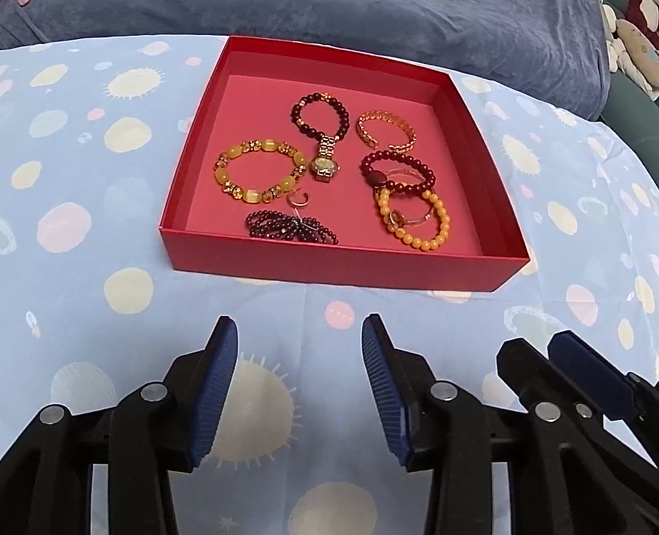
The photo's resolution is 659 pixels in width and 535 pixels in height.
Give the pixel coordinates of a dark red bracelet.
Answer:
[397, 175]

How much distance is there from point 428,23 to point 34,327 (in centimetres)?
96.8

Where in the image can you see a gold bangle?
[386,127]

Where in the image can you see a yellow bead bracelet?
(255, 175)

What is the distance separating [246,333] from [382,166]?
188 millimetres

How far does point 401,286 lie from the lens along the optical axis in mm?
244

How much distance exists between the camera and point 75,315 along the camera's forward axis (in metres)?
0.188

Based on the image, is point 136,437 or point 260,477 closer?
point 136,437

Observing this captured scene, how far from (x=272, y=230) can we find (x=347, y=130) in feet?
0.452

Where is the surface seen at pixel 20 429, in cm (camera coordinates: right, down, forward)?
(-18.3, 10.7, 14.1)

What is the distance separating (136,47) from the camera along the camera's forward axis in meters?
0.342

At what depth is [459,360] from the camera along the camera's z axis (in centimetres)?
23.2

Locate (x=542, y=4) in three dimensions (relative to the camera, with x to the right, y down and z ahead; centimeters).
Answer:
(80.2, -90.0, 85.6)

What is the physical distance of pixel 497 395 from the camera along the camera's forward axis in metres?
0.224

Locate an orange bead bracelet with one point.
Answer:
(414, 214)

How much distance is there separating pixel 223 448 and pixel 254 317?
0.084 meters

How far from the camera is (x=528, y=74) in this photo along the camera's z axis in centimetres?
83.1

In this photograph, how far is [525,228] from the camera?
312 millimetres

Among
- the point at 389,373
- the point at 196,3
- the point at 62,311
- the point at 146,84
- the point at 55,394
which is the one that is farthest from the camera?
the point at 196,3

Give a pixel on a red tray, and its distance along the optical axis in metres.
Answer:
(343, 268), 0.219 metres

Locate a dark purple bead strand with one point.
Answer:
(292,226)

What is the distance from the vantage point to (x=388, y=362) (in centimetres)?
9.8

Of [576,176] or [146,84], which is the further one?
[576,176]
